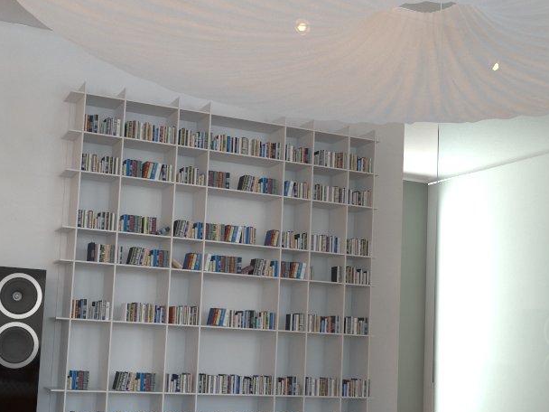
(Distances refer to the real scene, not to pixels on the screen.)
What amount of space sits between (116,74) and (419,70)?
12.4 feet

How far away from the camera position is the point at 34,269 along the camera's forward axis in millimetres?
4219

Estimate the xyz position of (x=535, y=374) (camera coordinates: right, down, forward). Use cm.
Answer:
(82, 53, 254)

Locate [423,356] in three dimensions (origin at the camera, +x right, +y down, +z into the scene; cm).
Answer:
(154, 157, 835)

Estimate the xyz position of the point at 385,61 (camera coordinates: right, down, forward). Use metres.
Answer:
(0.18, -0.24, 1.38)

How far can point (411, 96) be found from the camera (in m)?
1.49

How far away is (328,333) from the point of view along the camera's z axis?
5080 millimetres

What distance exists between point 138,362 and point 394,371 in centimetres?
184

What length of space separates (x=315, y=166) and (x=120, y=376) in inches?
72.2

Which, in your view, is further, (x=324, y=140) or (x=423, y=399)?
(x=423, y=399)

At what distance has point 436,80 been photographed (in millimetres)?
1425

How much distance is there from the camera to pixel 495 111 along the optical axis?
1587 mm

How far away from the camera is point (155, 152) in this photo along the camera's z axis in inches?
195

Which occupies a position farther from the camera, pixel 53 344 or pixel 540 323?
pixel 53 344

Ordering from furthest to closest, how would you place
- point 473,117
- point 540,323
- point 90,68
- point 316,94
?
point 90,68 > point 540,323 > point 473,117 > point 316,94

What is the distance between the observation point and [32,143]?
4631 mm

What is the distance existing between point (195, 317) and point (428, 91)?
344 centimetres

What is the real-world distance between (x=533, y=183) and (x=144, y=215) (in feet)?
9.04

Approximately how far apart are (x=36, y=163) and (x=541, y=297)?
10.1ft

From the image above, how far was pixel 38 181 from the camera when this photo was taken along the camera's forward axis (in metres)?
4.61

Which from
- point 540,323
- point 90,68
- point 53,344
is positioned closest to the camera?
point 540,323

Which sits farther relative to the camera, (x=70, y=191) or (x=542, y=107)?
(x=70, y=191)

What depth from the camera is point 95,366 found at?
461cm
